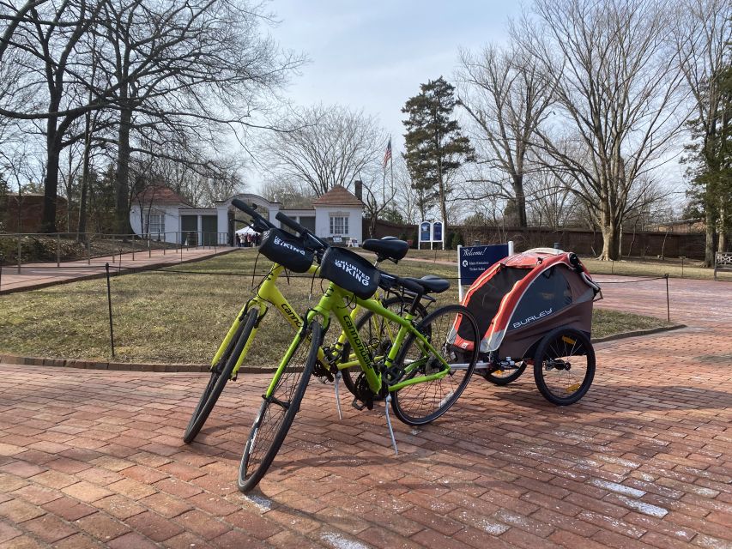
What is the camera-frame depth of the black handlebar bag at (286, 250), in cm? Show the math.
Opposite edges: (262, 237), (312, 263)
True size across the line of sight ≈ 33.0 cm
Size in pixels = sqrt((312 - 262)^2 + (263 - 237)^2) = 56 px
Focal length ≈ 590 px
Distance = focal length * true size / size in pixels = 590 * 33.0 / 56 = 347.7 cm
